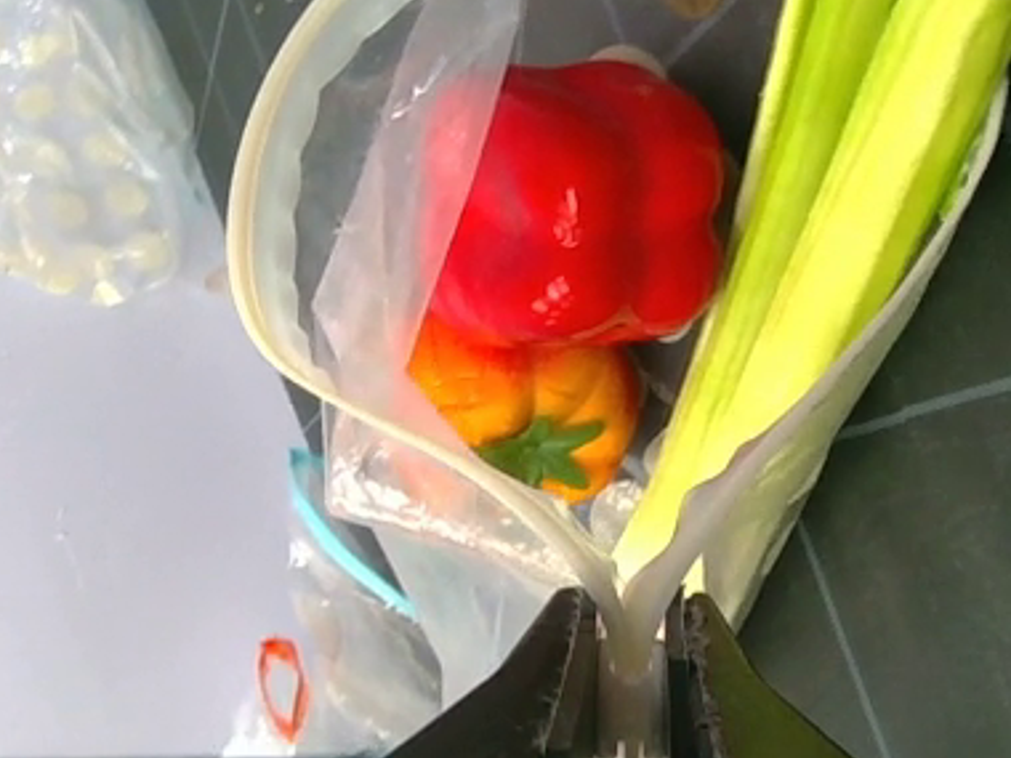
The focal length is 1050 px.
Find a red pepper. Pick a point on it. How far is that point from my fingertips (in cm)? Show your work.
Where the fingertips would meet: at (633, 614), depth ≈ 14.9 cm
Red pepper: at (586, 243), depth ≈ 21.9 cm
Forward = object depth − fingertip depth = 21.9 − 14.9 = 7.0 cm
Right of the fingertips ≈ -1.1 cm
Down from the fingertips ≈ -6.9 cm
Straight-line distance = √(forward² + right² + down²) = √(7.0² + (-1.1)² + (-6.9)²) = 9.9 cm
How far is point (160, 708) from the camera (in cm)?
73.6
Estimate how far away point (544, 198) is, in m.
0.215
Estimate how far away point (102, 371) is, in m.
0.744
